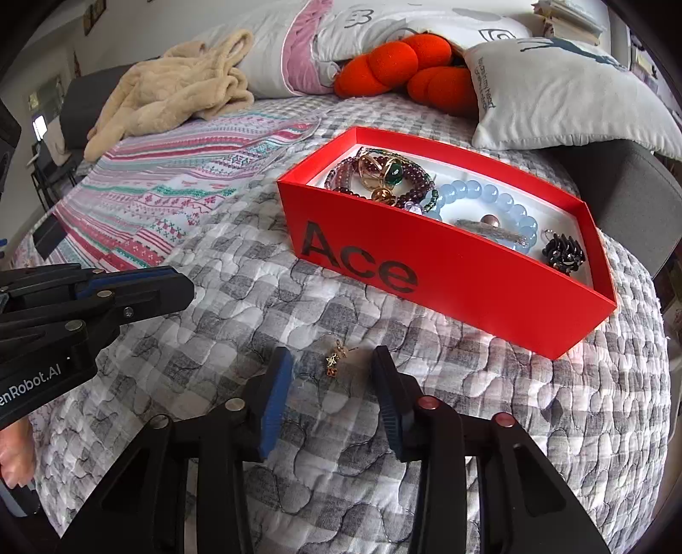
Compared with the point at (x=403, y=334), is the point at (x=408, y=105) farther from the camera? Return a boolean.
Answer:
true
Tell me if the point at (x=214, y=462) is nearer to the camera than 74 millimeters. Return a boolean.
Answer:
true
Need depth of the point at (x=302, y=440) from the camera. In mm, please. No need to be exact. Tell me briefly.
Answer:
Around 99 millimeters.
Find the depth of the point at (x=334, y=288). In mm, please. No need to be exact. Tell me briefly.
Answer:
Maybe 151 millimeters.
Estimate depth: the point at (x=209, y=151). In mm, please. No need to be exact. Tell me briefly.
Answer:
The camera is 438 millimeters from the point at (x=209, y=151).
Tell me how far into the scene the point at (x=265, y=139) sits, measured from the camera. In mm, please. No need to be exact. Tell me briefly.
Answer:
365 millimeters, roughly.
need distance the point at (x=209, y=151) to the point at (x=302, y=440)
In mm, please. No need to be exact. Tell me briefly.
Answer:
I get 539 millimeters.
